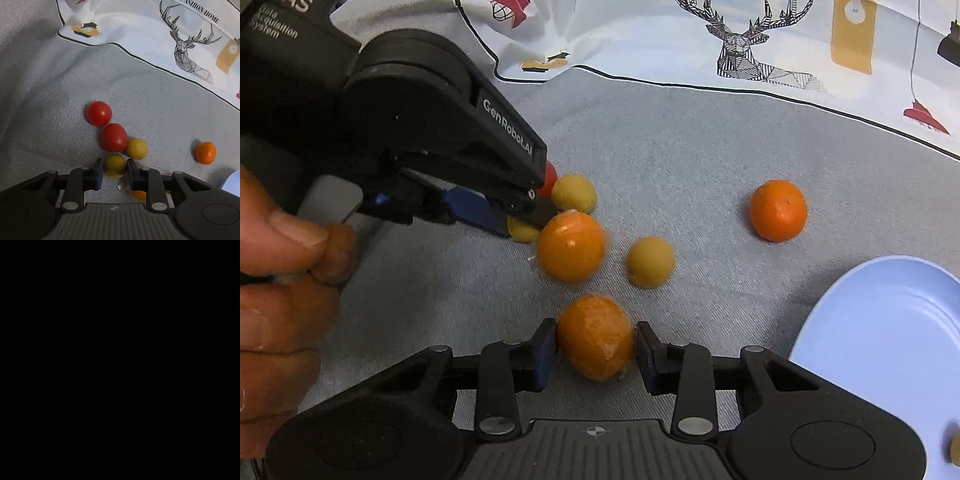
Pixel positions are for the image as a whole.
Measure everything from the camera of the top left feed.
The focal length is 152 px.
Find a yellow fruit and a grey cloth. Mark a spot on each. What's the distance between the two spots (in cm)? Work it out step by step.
Yellow fruit: at (115, 166), depth ≈ 14.3 cm
Grey cloth: at (28, 111), depth ≈ 17.5 cm
Gap across the image ≈ 12.8 cm
Depth gap = 17.5 - 14.3 = 3.2 cm
Distance = √(gap across the image² + depth gap²) = √(12.8² + 3.2²) = 13.2 cm
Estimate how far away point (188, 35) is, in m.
0.32
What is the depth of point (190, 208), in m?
0.06
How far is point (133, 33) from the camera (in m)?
0.28
